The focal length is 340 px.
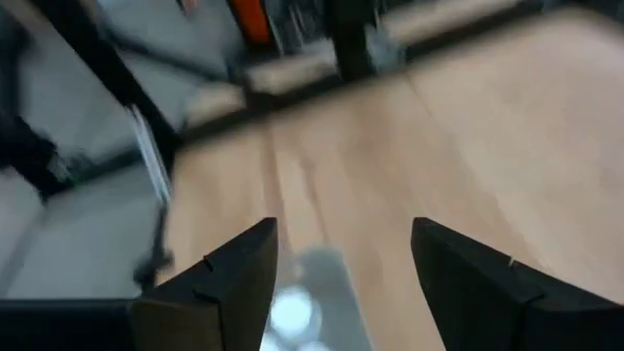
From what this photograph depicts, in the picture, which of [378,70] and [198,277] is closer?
[198,277]

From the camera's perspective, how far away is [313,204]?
1.457 feet

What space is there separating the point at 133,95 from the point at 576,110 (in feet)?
2.06

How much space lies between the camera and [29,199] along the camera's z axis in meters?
0.68

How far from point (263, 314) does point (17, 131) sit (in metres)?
0.70

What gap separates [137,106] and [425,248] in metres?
0.57

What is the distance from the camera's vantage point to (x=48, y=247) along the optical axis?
0.56 meters

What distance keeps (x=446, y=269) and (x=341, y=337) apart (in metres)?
0.23

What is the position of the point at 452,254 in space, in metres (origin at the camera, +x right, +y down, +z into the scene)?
(0.033, 0.018, 0.079)

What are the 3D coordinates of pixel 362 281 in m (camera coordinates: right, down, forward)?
(0.053, 0.111, 0.358)

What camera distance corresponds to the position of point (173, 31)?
313.1 cm

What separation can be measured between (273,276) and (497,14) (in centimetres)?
65.2

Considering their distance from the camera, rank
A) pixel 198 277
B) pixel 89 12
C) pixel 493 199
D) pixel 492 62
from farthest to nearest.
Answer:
pixel 492 62 > pixel 89 12 > pixel 493 199 > pixel 198 277

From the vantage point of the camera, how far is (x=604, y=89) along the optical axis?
1.379 feet

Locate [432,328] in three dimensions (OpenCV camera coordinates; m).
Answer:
(0.110, 0.140, 0.310)

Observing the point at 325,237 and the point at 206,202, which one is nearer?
the point at 325,237

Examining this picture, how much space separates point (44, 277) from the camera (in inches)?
20.16

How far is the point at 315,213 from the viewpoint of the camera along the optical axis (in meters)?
0.43

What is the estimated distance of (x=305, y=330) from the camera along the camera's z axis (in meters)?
0.28

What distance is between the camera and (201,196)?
52.2 cm

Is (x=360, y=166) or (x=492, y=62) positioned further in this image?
(x=492, y=62)

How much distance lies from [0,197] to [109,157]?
11.41 inches

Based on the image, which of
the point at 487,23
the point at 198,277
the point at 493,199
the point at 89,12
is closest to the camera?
the point at 198,277
